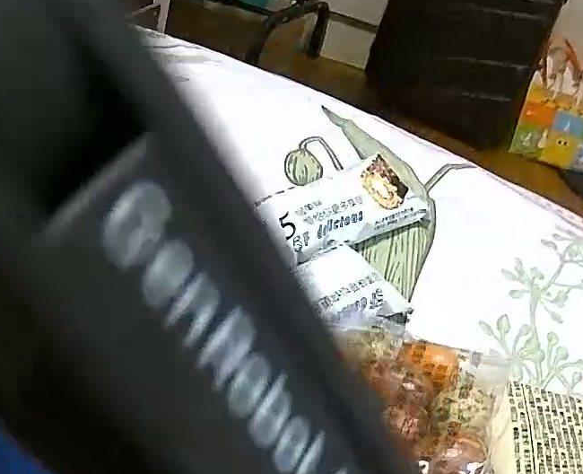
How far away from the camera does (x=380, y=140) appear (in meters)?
0.421

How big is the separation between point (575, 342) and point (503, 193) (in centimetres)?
13.6

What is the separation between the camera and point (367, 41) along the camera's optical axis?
5.468ft

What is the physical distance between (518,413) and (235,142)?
0.221 meters

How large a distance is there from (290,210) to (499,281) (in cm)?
11.1

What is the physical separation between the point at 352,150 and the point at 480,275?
0.386ft

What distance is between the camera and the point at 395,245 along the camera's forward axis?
32.0cm

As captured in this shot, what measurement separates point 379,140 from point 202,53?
147 mm

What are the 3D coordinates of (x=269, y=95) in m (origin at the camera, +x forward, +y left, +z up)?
(0.436, 0.013, 0.094)

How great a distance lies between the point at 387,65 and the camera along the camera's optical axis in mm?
1507

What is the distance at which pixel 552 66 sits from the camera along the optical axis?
4.953 feet

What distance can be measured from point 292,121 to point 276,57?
1.267 meters

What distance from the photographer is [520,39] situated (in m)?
1.360

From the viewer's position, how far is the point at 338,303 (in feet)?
0.809

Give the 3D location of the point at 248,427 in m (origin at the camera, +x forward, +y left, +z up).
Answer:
(0.057, 0.004, -0.017)

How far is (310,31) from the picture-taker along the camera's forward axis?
5.562 feet

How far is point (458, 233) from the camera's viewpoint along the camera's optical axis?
0.348 metres

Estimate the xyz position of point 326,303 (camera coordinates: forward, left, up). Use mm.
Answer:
(244, -13, -24)
